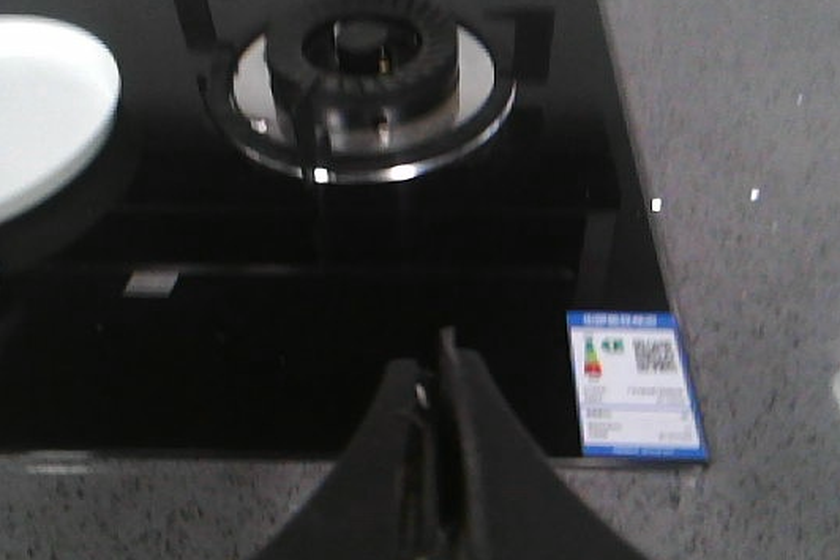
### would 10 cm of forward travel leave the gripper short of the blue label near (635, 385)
Yes

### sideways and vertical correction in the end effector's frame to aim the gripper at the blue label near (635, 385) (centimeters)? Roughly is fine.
Move 8 cm to the right and 11 cm down.

